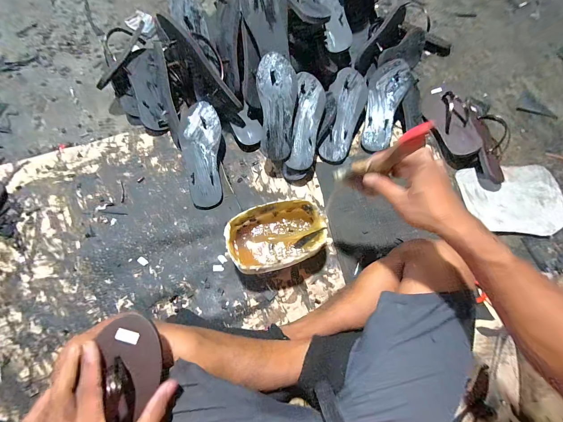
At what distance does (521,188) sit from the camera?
640 millimetres

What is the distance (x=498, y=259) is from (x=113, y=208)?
71.7cm

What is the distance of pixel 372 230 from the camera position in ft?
1.985

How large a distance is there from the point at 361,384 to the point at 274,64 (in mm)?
633

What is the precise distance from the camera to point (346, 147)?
0.654 m

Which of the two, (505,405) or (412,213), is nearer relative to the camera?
(412,213)

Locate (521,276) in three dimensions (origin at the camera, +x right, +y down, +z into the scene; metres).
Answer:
(0.259, 0.071, 0.282)

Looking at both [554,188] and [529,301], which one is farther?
[554,188]

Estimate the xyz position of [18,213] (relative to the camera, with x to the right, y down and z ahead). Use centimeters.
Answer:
(-60.7, 0.6, 60.4)

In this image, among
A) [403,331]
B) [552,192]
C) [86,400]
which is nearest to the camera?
[86,400]

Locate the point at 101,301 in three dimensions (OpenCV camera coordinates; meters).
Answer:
(-0.374, 0.188, 0.542)

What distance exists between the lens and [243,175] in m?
0.658

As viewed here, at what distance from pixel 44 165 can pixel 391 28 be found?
0.955 m

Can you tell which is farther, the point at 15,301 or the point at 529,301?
the point at 15,301

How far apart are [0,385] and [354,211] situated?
77.2 cm

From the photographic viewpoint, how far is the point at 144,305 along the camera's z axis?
0.538 meters

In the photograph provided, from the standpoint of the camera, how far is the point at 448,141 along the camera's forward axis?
0.650 meters

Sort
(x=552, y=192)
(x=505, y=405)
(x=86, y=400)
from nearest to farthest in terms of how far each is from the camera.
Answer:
(x=86, y=400), (x=505, y=405), (x=552, y=192)

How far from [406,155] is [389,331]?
27.9 centimetres

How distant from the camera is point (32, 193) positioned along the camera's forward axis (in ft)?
2.042

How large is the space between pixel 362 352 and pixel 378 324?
0.171ft

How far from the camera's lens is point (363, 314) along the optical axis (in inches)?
18.14

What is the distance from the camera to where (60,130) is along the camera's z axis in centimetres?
68.4
